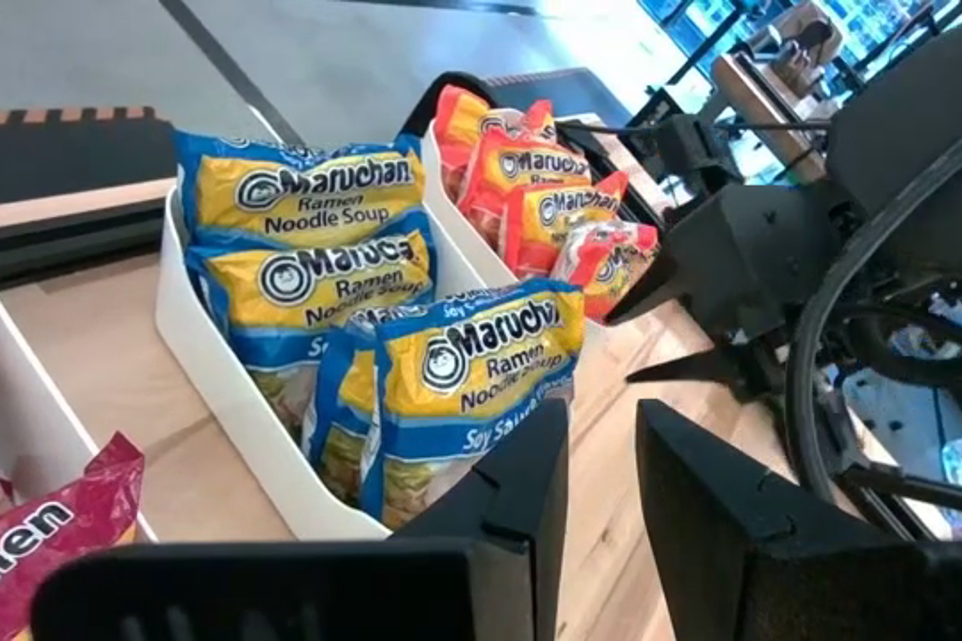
### Along the approach direction, how far is the dark red Maruchan packet at (x=77, y=522) past the fingertips in centimetres? Roughly is fine. Digits only.
2

### On which side, left or right, of the fingers is the orange packet at (x=546, y=210)?
left

### If the hand keeps moving straight where it points, how far until the fingertips are level with the orange packet at (x=546, y=210) in centimetres? Roughly is fine. Digits only.
31

### So is the dark red Maruchan packet at (x=77, y=522) left of the fingers, or right of them?
left

